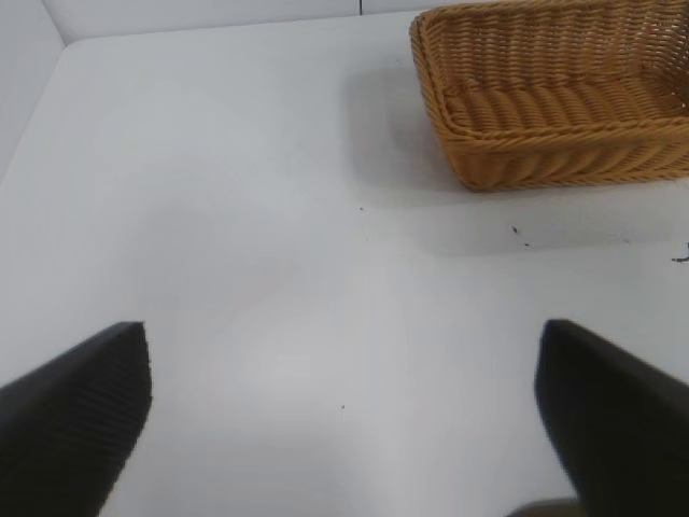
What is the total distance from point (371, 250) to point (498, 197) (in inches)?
4.87

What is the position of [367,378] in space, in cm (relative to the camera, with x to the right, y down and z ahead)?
(1.1, 9.3, 38.7)

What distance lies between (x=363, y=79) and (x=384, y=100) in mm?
44

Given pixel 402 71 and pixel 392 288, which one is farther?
pixel 402 71

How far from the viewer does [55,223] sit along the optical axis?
0.496 m

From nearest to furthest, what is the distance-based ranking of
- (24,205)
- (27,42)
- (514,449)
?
1. (514,449)
2. (24,205)
3. (27,42)

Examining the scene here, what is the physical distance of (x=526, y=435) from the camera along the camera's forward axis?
0.361 metres

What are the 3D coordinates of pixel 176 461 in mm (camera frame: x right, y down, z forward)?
(-113, 140, 360)

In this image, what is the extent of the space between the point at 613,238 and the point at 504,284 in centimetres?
10.2

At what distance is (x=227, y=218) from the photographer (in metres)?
0.490

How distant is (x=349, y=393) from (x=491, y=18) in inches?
14.65

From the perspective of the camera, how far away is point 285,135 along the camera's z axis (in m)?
0.556

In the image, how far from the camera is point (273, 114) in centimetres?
58.0

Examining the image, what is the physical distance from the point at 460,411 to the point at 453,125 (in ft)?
0.691

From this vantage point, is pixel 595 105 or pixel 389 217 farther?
pixel 595 105

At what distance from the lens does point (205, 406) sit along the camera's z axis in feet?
1.255

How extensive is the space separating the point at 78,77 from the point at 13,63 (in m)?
0.076

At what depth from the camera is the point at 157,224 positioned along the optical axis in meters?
0.488

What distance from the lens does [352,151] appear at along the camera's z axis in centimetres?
53.7

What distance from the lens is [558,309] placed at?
0.414 meters

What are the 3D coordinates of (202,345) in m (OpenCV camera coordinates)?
(-0.109, 0.075, 0.411)

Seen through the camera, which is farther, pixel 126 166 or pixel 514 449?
pixel 126 166

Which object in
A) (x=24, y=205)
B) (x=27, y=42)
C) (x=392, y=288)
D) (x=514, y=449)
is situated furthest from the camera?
(x=27, y=42)
